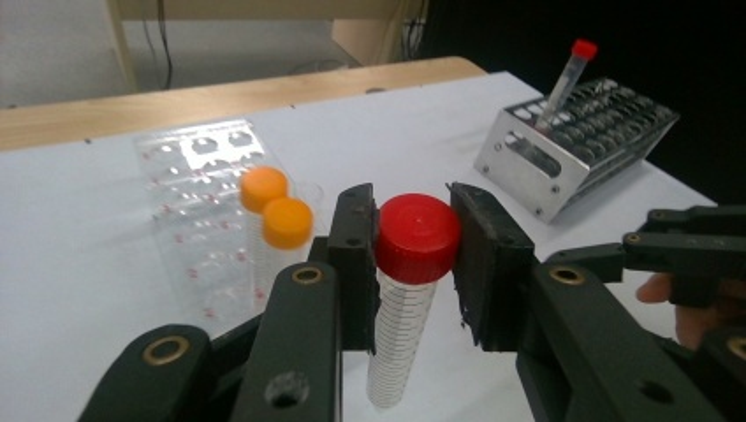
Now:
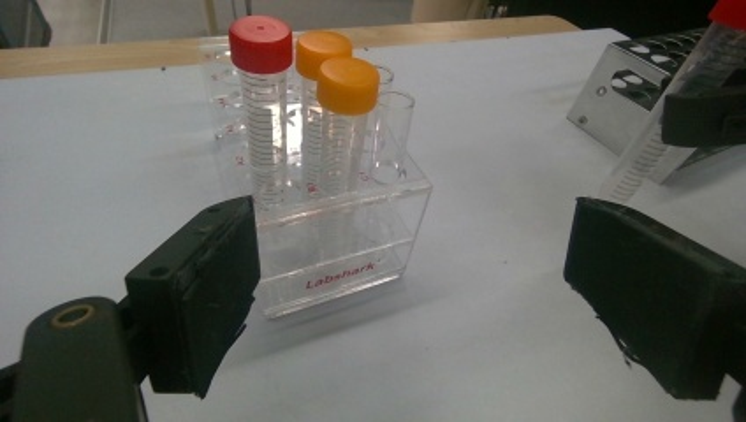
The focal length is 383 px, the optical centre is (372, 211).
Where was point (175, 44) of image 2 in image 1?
[95, 106]
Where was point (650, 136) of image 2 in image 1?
moved
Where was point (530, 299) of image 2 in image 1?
[449, 346]
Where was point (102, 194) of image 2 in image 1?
[41, 292]
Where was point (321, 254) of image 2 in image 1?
hidden
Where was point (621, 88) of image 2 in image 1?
[513, 144]
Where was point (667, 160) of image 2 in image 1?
[552, 204]
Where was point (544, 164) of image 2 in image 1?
hidden
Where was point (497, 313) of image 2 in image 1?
[422, 364]
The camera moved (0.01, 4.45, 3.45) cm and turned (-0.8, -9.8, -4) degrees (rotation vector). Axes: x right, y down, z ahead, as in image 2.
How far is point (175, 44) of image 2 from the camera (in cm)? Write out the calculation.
Same point in image 1: (95, 106)
Lens distortion: small
Corrected for the turn = (95, 106) rotated by (0.8, 9.8, 4) degrees = (191, 96)
Shift in y = 96 - 44 = 52 px
Pixels from centre = 96 - 211 = -115 px
Depth = (focal length * move down - pixels from centre * move ahead) / shift = (383 * 4.45 - (-115) * 3.45) / 52 = (1704.35 - (-396.75)) / 52 = 2101.1 / 52 = 40.4 cm
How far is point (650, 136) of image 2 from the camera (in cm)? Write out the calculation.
Same point in image 1: it moved, so can't triangulate
Depth by eye ~ 17.3 cm
